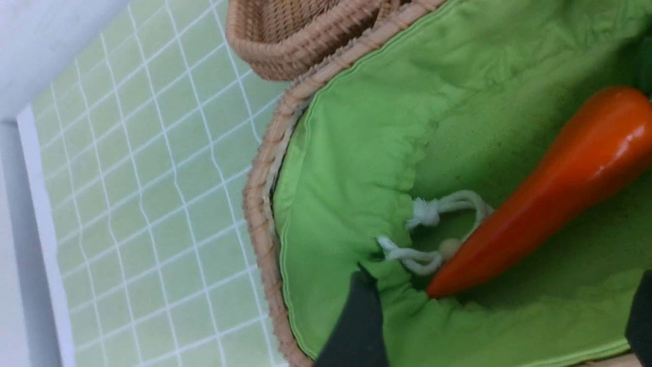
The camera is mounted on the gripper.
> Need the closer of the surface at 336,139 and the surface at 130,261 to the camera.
the surface at 336,139
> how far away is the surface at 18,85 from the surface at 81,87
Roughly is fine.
106 mm
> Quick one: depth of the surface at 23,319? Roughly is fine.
481 mm
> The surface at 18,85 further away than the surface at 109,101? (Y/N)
Y
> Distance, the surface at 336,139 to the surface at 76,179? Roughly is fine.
376 mm
